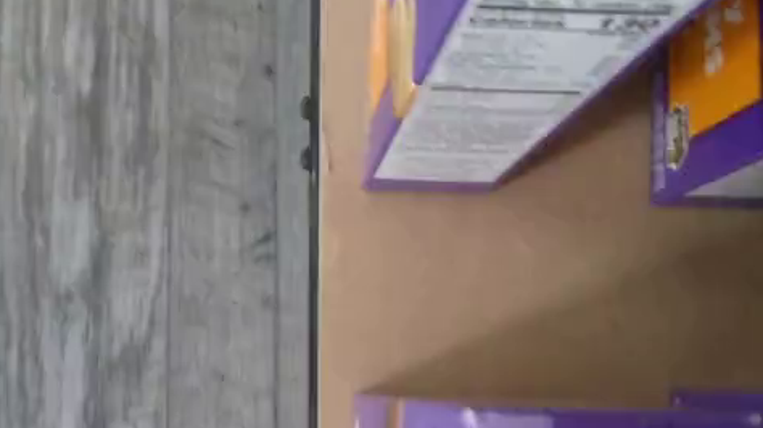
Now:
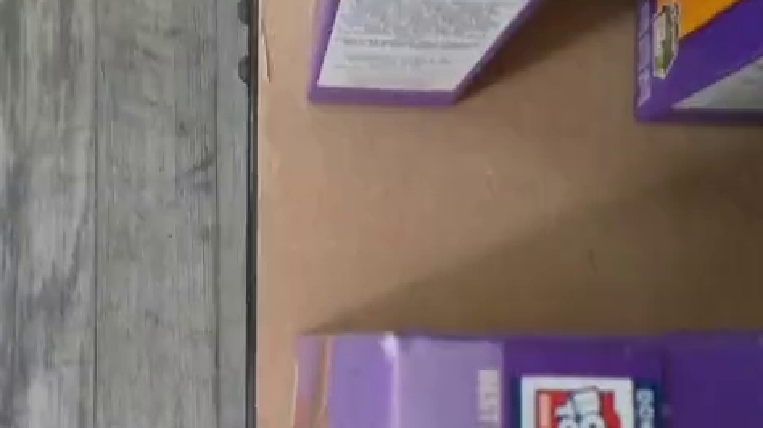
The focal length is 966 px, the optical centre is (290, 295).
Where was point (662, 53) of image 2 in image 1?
[674, 149]
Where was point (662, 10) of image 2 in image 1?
[674, 111]
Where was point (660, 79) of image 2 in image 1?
[673, 171]
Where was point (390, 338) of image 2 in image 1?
[468, 412]
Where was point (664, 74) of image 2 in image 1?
[676, 167]
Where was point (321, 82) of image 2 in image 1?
[377, 175]
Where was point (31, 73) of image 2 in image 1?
[113, 160]
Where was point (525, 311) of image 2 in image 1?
[557, 373]
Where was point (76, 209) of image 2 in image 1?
[152, 280]
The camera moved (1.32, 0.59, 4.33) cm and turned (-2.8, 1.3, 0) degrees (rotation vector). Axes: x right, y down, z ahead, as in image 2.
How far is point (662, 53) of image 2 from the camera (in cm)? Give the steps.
Match in image 1: (674, 149)
Lens distortion: small
Without the rotation = (674, 149) rotated by (2.8, -1.3, 0) degrees = (652, 102)
Shift in y = 102 − 53 = 49 px
Pixels from centre = 102 − 295 = -193 px
Depth = (focal length × move down − pixels from centre × move ahead) ÷ shift = (966 × 0.59 − (-193) × 4.33) ÷ 49 = (569.94 − (-835.69)) ÷ 49 = 1405.63 ÷ 49 = 28.7 cm
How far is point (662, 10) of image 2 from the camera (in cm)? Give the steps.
Match in image 1: (674, 111)
Lens distortion: small
Without the rotation = (674, 111) rotated by (2.8, -1.3, 0) degrees = (653, 63)
Shift in y = 63 − 10 = 53 px
Pixels from centre = 63 − 295 = -232 px
Depth = (focal length × move down − pixels from centre × move ahead) ÷ shift = (966 × 0.59 − (-232) × 4.33) ÷ 53 = (569.94 − (-1004.56)) ÷ 53 = 1574.5 ÷ 53 = 29.7 cm
